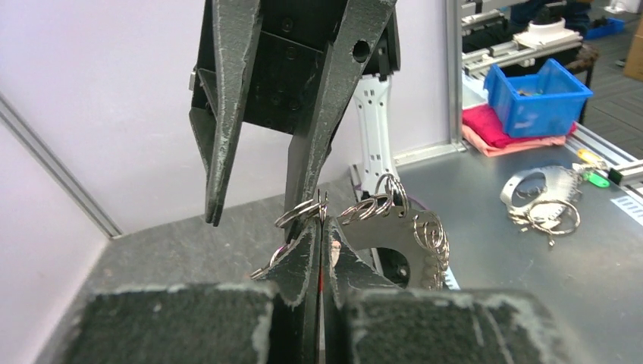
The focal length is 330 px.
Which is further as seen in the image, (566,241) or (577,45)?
(577,45)

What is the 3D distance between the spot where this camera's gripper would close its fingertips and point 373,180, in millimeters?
417

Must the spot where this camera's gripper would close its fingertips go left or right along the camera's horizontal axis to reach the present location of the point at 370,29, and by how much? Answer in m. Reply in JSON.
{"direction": "right", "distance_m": 0.020}

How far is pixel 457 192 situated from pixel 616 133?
1939mm

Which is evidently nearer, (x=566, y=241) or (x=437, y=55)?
(x=566, y=241)

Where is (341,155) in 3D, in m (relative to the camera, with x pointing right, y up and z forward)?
(0.040, 0.074, 0.886)

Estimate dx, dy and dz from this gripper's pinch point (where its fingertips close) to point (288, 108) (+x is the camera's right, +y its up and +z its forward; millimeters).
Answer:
(-19, 59, 29)

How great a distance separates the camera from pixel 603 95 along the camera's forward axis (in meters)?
2.310

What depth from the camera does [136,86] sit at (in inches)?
29.40

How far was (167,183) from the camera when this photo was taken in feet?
2.952

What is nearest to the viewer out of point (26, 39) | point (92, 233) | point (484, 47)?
point (26, 39)

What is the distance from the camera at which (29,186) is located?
0.763 meters

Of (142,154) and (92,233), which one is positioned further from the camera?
(92,233)

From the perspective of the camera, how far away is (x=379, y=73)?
49.9 centimetres

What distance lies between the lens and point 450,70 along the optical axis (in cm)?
77.9

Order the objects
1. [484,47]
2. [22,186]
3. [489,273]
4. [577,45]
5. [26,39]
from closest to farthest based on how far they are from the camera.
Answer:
[489,273] < [26,39] < [22,186] < [577,45] < [484,47]

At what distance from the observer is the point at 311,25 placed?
6.06 inches

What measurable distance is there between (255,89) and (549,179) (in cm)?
71.8

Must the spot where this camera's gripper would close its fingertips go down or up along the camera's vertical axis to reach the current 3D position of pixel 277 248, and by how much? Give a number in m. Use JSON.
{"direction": "down", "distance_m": 0.128}

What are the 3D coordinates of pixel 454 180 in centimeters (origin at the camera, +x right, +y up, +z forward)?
(30.3, 0.6, 77.5)

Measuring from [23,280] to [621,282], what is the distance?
3.685 feet

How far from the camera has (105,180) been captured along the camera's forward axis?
0.874 metres

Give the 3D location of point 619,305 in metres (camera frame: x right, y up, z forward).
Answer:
(0.427, -0.178, 0.474)

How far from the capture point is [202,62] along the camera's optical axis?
0.154m

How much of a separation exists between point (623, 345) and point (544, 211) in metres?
0.249

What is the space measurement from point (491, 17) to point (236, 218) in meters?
1.508

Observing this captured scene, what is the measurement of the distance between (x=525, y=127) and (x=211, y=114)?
819 mm
